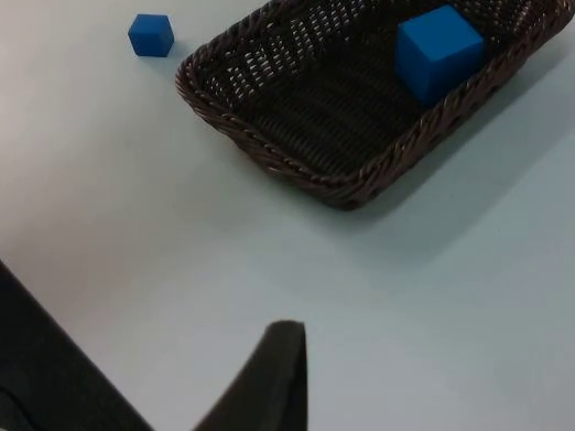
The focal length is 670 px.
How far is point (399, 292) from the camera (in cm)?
44.7
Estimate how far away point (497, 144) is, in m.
0.53
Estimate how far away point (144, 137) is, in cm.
55.9
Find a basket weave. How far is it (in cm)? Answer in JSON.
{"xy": [299, 84], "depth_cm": 57.9}
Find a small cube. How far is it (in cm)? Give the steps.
Pixel: (438, 45)
Opposite edges: (401, 77), (468, 24)
Apparent size = sqrt((468 - 401)**2 + (77 - 24)**2) = 85 px
Actual size ~ 6.9 cm
Depth = focal length * actual size / apparent size = 670 * 6.9 / 85 = 54.4 cm
